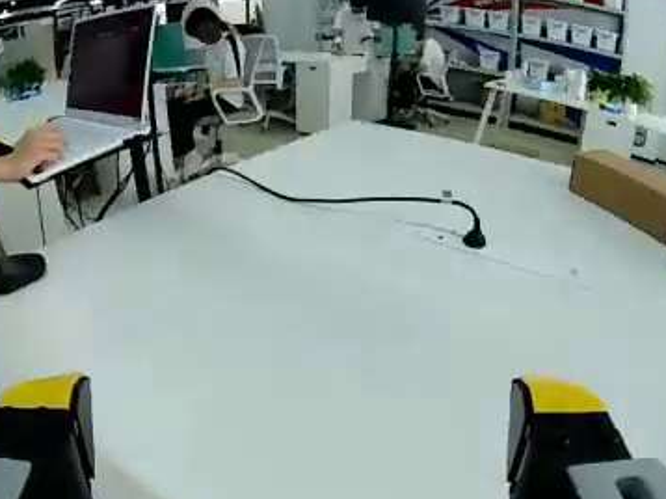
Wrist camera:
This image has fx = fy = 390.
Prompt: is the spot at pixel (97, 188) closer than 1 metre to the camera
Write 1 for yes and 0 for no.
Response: 0

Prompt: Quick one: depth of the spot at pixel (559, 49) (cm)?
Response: 406.1 centimetres

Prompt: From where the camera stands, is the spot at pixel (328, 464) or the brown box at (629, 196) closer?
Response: The spot at pixel (328, 464)

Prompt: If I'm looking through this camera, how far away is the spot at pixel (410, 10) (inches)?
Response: 141.6 inches

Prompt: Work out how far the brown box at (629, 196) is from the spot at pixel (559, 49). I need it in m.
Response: 4.826 metres

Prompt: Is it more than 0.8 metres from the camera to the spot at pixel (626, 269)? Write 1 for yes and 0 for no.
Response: 0

